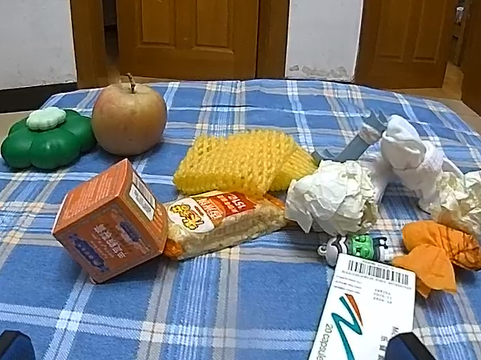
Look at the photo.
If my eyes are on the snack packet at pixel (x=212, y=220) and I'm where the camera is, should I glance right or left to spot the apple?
Left.
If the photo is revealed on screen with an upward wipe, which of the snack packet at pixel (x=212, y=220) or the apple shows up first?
The snack packet.
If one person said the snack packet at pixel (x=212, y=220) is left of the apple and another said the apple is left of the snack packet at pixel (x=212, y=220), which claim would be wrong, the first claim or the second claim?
The first claim.
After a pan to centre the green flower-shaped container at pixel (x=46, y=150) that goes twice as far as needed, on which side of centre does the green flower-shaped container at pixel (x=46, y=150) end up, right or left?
Right.
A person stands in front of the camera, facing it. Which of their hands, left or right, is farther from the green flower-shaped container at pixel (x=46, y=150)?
Left.
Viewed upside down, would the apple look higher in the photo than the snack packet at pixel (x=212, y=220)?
No.
